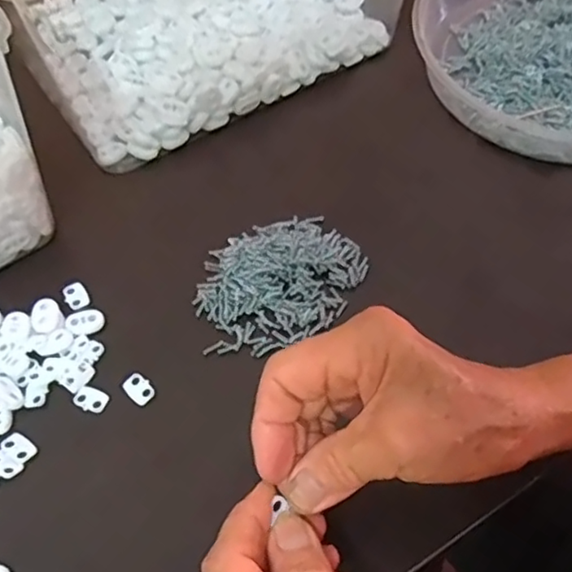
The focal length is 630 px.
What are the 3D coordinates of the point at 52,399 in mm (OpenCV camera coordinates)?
(-131, 64, 353)

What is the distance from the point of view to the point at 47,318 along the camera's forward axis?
37.5 cm

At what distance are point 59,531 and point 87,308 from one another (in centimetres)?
13.6

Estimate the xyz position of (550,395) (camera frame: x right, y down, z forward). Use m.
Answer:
(0.104, 0.043, 0.244)

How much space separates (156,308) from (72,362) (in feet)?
0.20

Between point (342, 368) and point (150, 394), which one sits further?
point (150, 394)

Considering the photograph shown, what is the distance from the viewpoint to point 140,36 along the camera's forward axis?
1.661 ft

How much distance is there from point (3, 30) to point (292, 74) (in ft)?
0.73

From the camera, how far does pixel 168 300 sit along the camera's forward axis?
0.39 meters

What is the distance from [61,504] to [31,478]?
0.03 m

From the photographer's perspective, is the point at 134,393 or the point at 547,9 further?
the point at 547,9

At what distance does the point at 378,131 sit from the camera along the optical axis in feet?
1.57

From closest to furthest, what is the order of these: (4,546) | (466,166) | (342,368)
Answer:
1. (342,368)
2. (4,546)
3. (466,166)

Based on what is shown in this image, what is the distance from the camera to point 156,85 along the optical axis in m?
0.46

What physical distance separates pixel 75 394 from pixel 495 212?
29.8cm

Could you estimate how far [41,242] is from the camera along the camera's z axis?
1.381 ft

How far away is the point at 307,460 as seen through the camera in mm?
248

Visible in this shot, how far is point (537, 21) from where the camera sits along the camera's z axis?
0.52 metres

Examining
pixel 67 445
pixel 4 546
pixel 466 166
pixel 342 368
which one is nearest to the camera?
pixel 342 368

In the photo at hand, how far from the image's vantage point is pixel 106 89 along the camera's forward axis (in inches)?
19.28

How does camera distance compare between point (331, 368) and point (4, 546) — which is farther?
point (4, 546)

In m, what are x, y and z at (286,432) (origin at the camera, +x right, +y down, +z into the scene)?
(0.000, 0.059, 0.248)

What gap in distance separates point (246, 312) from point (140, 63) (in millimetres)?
225
